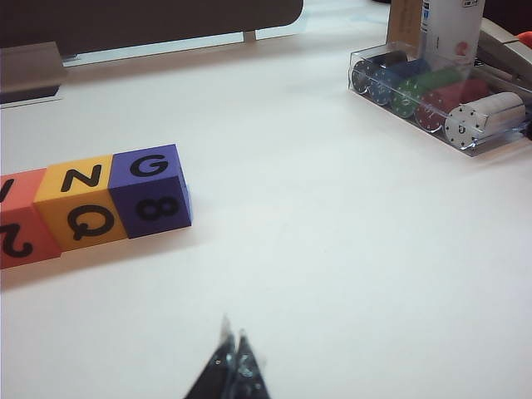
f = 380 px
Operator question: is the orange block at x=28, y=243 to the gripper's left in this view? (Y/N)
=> Y
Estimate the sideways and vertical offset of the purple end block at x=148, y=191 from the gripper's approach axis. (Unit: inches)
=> Move 3.4 in left and 2.5 in down.
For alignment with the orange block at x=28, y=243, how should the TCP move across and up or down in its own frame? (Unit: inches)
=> You'd move 6.9 in left and 3.7 in down.
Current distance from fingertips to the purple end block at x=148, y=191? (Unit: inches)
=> About 8.3 in straight-line.
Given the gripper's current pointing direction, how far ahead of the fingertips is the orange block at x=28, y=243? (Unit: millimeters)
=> 158 mm more.
